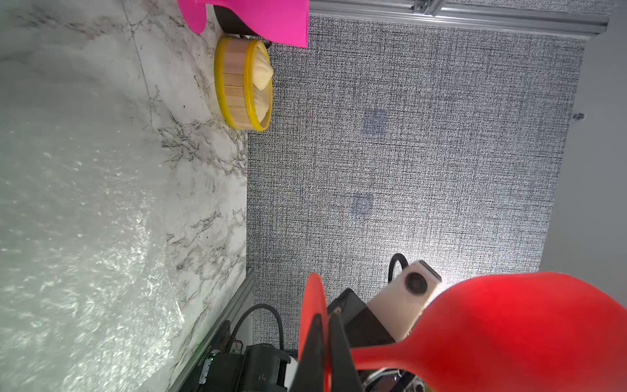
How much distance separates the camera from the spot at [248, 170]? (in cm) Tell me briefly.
That's 65.3 centimeters.

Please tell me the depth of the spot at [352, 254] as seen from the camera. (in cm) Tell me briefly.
It's about 69.4 centimeters away.

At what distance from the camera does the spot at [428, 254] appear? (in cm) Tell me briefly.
69.7 centimeters or so.

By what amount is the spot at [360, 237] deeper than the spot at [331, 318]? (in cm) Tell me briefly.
Something like 59.8 centimeters.

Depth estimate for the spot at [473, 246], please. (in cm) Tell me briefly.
The depth is 69.5 centimeters.

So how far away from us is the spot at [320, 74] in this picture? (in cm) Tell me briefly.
61.9 centimeters or so.

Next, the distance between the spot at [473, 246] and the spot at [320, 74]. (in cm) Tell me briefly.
67.8 centimeters

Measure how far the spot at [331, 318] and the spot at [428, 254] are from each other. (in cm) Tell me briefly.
Around 70.7 centimeters.

